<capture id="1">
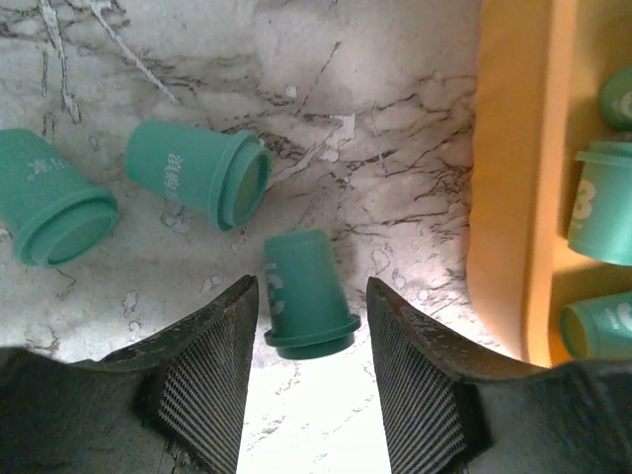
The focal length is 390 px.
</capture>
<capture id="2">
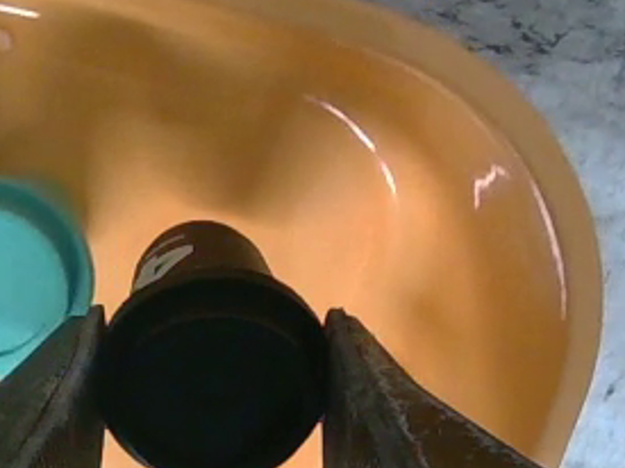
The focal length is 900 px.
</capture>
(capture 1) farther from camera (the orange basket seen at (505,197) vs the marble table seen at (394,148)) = marble table
